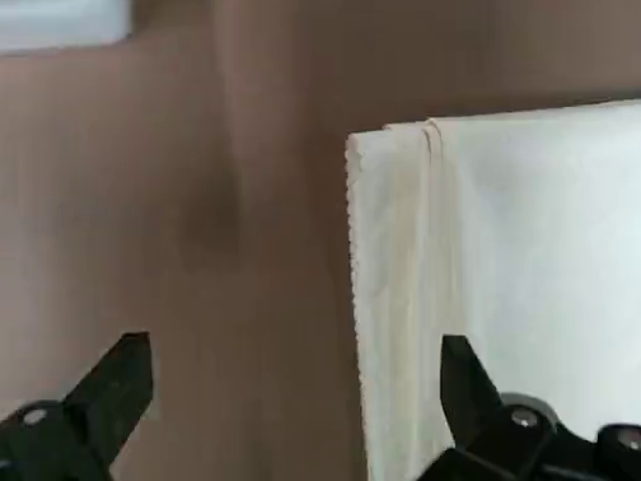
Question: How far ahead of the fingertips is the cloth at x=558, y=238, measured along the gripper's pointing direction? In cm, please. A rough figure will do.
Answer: 12 centimetres

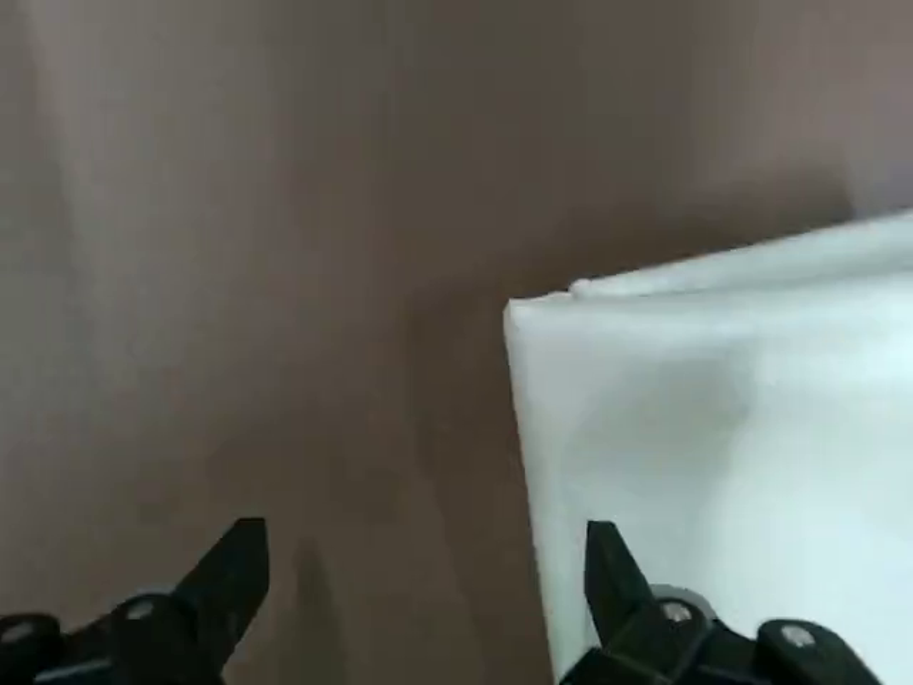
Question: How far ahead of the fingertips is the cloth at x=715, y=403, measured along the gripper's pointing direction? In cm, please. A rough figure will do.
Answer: 1 centimetre

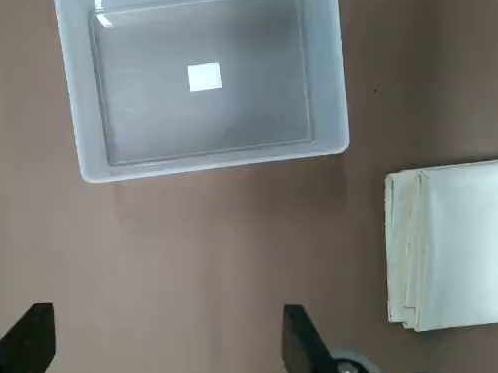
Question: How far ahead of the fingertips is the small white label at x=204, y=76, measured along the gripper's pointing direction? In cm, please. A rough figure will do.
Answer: 42 centimetres

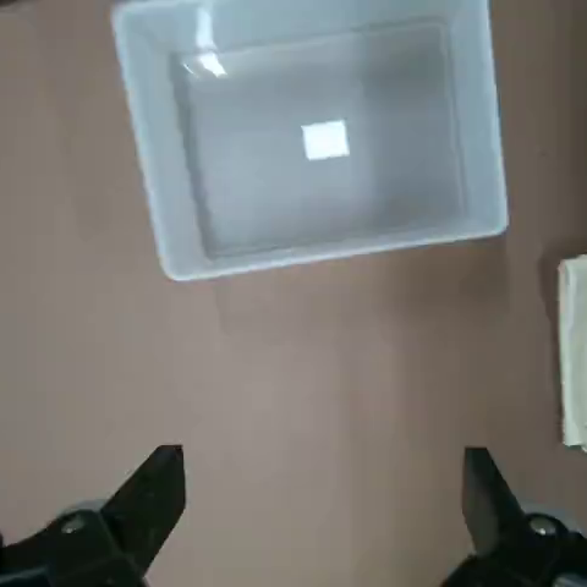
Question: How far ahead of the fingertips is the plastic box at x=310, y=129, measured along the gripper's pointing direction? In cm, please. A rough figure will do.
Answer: 39 centimetres

